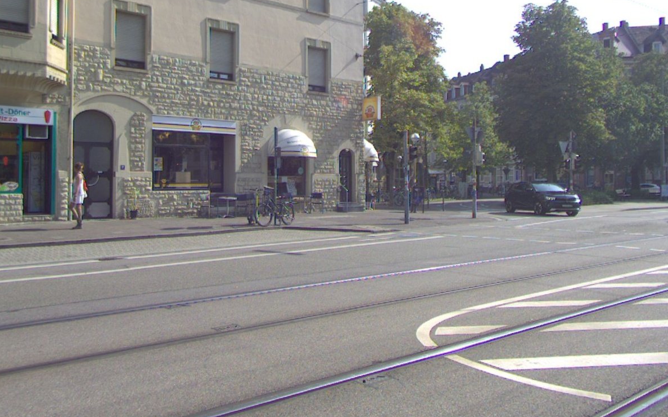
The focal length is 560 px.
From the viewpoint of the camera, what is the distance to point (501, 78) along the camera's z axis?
3798 cm

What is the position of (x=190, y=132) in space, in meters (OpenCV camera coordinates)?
(-6.28, -3.18, 23.45)

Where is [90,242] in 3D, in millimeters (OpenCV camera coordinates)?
(-6107, 841, 13396)

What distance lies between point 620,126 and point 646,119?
2686 mm

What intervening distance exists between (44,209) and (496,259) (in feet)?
43.8

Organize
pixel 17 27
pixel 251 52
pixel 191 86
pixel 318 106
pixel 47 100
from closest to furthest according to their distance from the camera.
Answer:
pixel 17 27
pixel 47 100
pixel 191 86
pixel 251 52
pixel 318 106

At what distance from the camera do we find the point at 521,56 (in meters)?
39.5

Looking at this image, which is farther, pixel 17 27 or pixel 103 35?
pixel 103 35

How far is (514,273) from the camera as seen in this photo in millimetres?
9023

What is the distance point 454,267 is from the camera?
9.64m

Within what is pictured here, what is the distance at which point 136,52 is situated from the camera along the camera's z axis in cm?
1893

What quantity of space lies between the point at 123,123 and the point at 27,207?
4219 mm

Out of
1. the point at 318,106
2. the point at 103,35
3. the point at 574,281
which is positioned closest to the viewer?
the point at 574,281

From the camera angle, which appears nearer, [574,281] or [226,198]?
[574,281]

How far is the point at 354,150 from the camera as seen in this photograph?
26.5 metres

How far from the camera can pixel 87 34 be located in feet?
57.5

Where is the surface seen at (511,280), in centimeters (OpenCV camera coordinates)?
(250, 97, 846)

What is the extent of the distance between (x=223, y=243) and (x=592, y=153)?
3893cm

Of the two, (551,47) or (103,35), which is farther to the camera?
(551,47)

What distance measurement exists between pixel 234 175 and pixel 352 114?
23.8 ft

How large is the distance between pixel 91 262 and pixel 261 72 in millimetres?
13820

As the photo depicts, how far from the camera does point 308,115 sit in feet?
79.8

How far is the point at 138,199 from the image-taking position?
62.3ft
